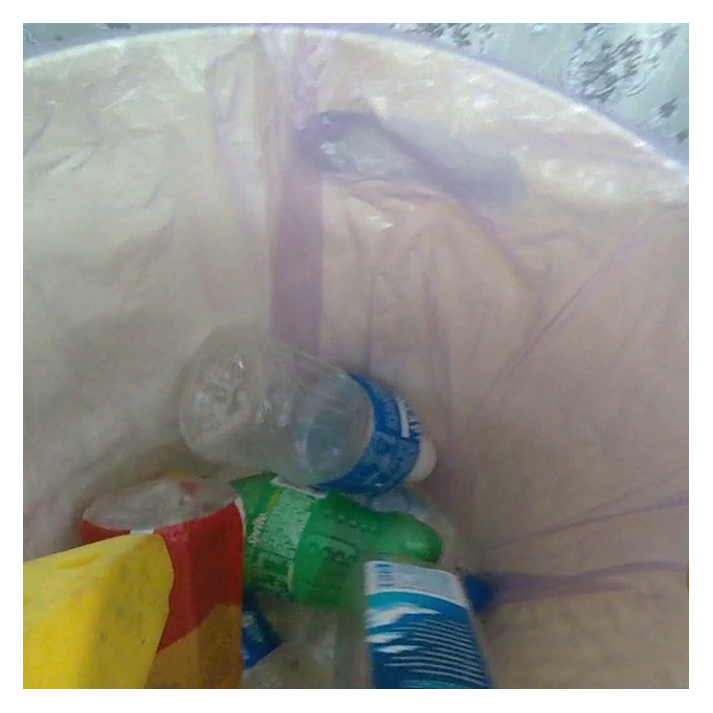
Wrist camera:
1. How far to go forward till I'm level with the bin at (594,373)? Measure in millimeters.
130 mm.
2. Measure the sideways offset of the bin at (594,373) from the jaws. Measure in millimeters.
Right by 69 mm.
